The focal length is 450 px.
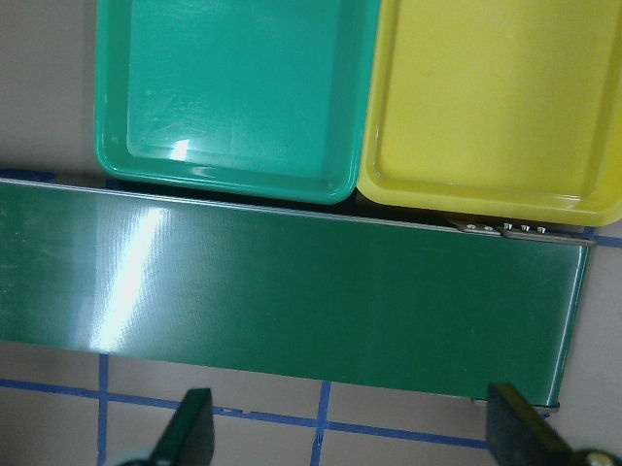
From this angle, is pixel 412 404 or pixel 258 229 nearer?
pixel 258 229

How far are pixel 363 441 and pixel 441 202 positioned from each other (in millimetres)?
281

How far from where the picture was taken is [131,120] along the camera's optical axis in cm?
44.1

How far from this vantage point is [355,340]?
405mm

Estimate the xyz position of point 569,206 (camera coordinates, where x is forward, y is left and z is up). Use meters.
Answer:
(0.422, -0.239, 0.025)

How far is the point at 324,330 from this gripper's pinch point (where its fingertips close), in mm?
246

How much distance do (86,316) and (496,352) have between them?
0.371m

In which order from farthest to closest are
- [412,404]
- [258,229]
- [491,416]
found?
1. [412,404]
2. [258,229]
3. [491,416]

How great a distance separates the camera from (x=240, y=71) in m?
0.427

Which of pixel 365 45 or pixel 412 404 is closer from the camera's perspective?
pixel 365 45

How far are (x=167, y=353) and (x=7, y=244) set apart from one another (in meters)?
0.173

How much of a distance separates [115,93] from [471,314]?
15.14 inches

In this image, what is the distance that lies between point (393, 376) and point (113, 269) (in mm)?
269

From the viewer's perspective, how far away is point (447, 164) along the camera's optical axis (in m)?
0.437

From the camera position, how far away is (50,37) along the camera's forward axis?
1.416 feet

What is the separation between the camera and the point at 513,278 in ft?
1.273

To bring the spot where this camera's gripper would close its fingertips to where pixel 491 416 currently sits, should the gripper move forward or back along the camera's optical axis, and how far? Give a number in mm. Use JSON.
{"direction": "back", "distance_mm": 19}

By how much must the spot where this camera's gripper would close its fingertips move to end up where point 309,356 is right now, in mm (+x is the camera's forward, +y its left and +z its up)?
(250, 15, -55)

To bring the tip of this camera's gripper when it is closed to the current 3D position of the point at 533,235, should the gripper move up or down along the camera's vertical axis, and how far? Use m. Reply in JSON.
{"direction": "up", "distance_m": 0.056}

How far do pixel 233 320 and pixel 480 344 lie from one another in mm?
221

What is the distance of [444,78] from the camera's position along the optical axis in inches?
16.60

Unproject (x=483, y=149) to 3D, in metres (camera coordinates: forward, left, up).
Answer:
(0.433, -0.163, 0.080)

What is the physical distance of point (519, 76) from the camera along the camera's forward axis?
418 mm

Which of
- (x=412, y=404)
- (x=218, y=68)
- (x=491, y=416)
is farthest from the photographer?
(x=412, y=404)

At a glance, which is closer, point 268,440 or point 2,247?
point 2,247

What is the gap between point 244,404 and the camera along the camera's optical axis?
50.0 cm

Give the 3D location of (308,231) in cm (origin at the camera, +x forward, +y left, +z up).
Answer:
(38.8, 0.4, 0.1)
